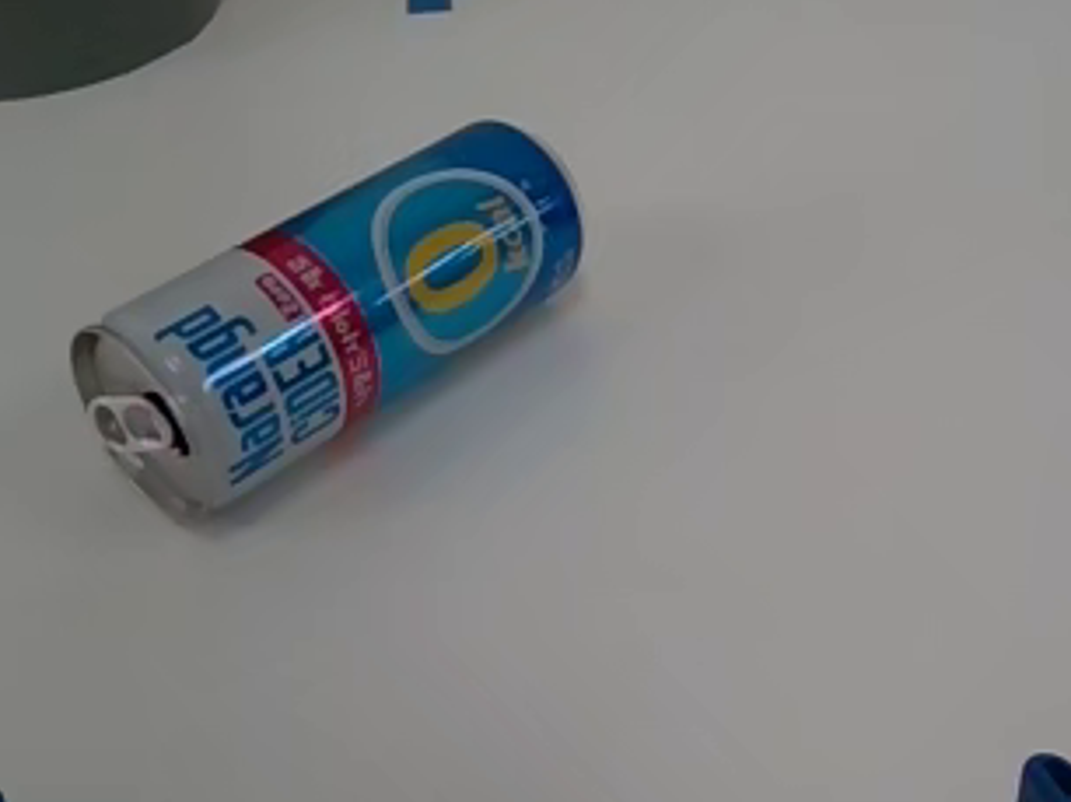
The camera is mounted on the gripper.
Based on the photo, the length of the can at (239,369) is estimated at 13.8 cm.
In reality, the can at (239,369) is 5.1 cm wide.
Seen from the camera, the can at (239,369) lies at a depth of 30.9 cm.
